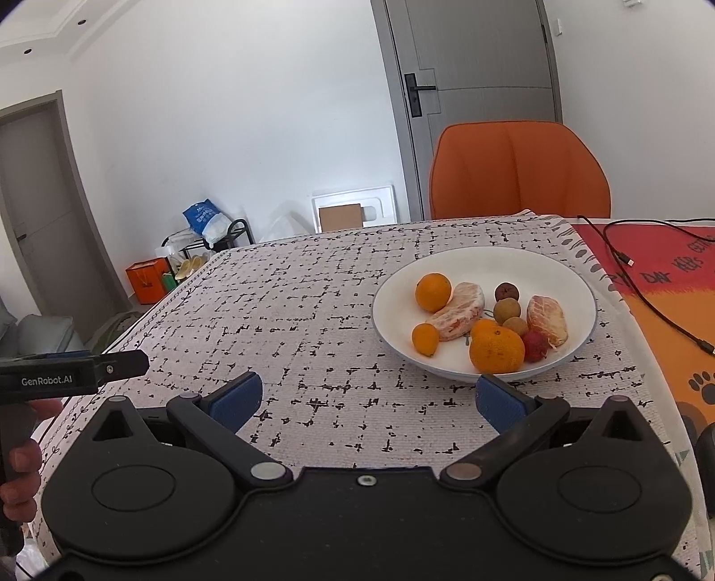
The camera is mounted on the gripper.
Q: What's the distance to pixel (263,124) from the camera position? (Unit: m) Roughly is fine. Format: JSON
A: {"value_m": 1.6}
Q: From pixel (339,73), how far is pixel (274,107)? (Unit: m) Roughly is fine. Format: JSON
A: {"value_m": 0.4}
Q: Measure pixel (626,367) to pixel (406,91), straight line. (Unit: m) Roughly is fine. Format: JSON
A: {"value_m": 1.6}
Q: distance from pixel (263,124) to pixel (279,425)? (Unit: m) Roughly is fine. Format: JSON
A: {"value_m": 1.8}
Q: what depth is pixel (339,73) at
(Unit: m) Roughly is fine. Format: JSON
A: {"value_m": 1.4}
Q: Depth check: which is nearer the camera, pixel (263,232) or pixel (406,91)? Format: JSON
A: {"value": "pixel (406,91)"}
